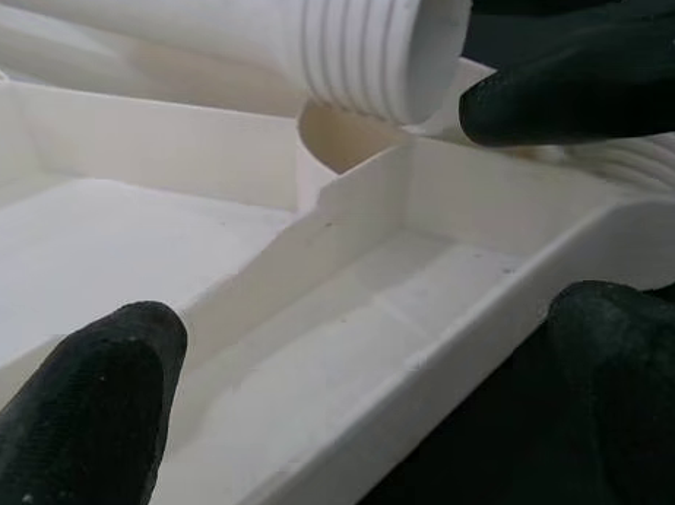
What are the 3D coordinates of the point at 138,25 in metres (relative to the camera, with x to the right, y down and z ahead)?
(-0.058, -0.066, 0.171)

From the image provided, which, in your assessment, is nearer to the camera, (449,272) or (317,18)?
(317,18)

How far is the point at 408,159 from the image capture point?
0.621 feet

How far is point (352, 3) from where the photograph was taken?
0.426 feet

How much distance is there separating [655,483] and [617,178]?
0.11m

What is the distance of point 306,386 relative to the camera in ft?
0.52

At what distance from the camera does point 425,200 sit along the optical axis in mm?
197

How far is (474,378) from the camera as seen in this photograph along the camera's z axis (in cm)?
15.0

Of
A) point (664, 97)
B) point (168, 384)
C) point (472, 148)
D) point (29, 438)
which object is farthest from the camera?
point (472, 148)

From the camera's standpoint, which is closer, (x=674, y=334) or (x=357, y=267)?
(x=674, y=334)

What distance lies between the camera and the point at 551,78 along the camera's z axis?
140mm

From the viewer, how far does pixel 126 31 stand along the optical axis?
17.7 cm

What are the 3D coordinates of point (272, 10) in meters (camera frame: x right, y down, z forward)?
(-0.016, -0.058, 0.142)

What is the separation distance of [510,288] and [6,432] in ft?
0.35

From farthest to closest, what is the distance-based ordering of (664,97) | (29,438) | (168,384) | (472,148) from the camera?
(472,148) > (664,97) > (168,384) > (29,438)

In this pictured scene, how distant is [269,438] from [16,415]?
0.290ft

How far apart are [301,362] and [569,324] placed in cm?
8.7

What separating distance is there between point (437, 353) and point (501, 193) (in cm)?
7.3

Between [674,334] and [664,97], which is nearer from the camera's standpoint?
[674,334]

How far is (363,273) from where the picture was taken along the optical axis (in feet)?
0.62

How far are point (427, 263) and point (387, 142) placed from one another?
0.04m

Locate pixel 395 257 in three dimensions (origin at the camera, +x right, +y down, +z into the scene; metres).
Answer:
(0.019, 0.002, 0.195)

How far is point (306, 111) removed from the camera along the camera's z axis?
194mm
